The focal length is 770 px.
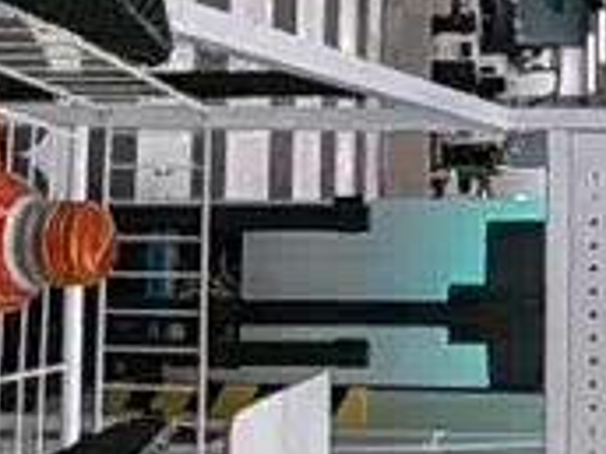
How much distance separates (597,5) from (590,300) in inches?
272.37

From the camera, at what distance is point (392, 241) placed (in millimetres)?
2291

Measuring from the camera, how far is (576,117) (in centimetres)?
50.4

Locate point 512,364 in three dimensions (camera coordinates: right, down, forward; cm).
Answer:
(41.0, 27.0, 144.8)

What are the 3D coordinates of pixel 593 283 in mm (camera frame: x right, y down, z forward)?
(198, 38, 494)

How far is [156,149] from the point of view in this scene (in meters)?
2.061

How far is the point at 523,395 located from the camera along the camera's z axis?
206.2cm

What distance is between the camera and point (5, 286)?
1.177 ft

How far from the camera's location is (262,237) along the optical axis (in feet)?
7.806

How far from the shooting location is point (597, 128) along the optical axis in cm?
49.9

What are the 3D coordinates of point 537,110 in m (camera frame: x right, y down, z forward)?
(0.163, -0.082, 0.515)

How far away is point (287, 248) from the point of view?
235.8cm

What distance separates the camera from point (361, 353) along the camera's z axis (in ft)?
5.612
